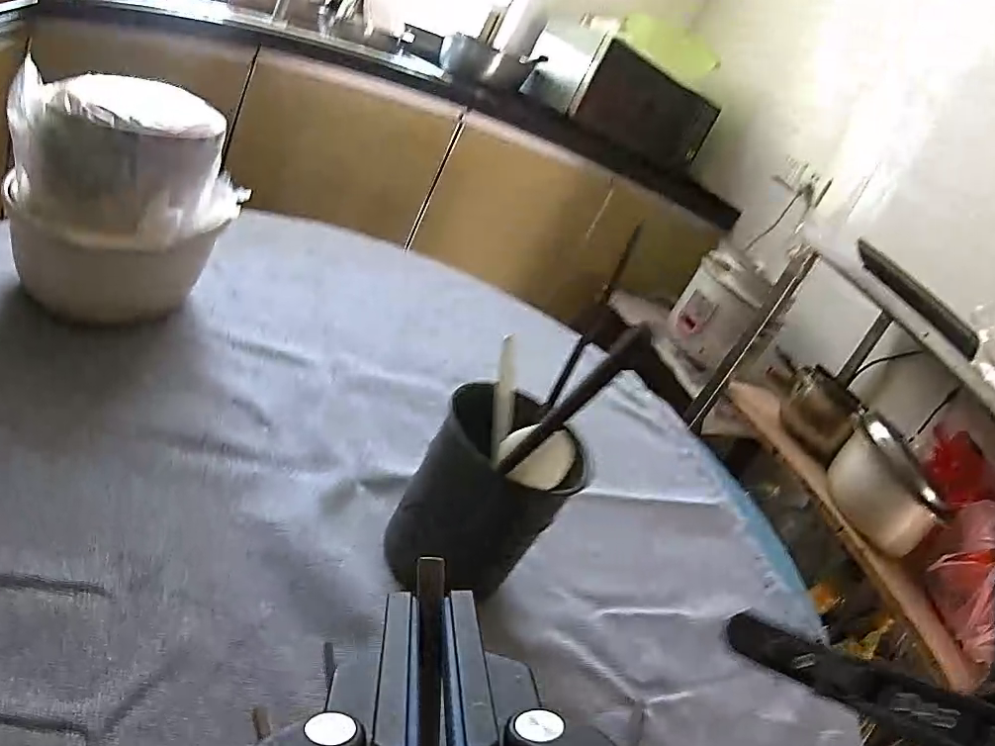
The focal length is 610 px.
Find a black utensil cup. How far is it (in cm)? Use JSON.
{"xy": [461, 513], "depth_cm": 29.0}
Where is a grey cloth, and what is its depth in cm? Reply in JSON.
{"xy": [11, 553], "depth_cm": 24.1}
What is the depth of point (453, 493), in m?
0.289
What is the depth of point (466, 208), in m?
1.212
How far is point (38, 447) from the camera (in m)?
0.291
